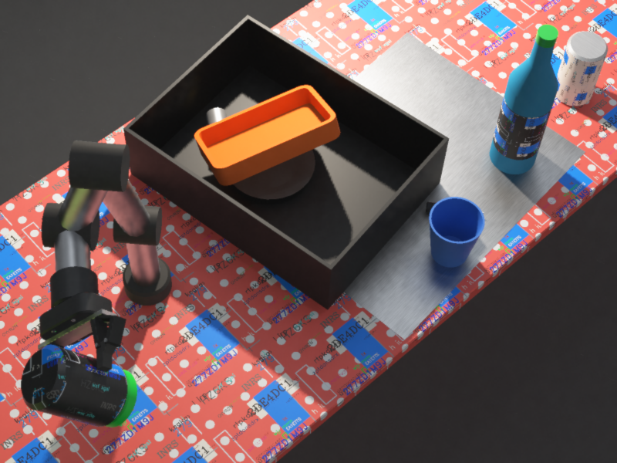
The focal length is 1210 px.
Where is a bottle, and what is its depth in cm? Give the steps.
Location: (526, 107)
Edges: (505, 91), (552, 106)
Apparent size = √((552 - 505)² + (106 - 91)²) = 49 px
Physical size ≈ 7.5 cm
Distance from the camera = focal length · physical size / apparent size = 1210 · 7.5 / 49 = 185.2 cm
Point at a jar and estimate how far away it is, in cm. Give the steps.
Location: (77, 387)
Edges: (23, 372), (135, 402)
Apparent size = √((135 - 23)² + (402 - 372)²) = 116 px
Physical size ≈ 13.1 cm
Distance from the camera = focal length · physical size / apparent size = 1210 · 13.1 / 116 = 136.6 cm
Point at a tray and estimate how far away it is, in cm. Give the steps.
Location: (267, 134)
Edges: (205, 161), (329, 108)
Apparent size = √((329 - 205)² + (161 - 108)²) = 135 px
Physical size ≈ 20.9 cm
Distance from the camera = focal length · physical size / apparent size = 1210 · 20.9 / 135 = 187.3 cm
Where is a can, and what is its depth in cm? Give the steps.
Location: (581, 68)
Edges: (568, 104), (592, 32)
Apparent size = √((592 - 568)² + (104 - 32)²) = 76 px
Physical size ≈ 13.0 cm
Distance from the camera = focal length · physical size / apparent size = 1210 · 13.0 / 76 = 207.0 cm
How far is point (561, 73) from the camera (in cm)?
200.5
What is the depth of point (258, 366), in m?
1.77
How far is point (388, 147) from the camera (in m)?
1.97
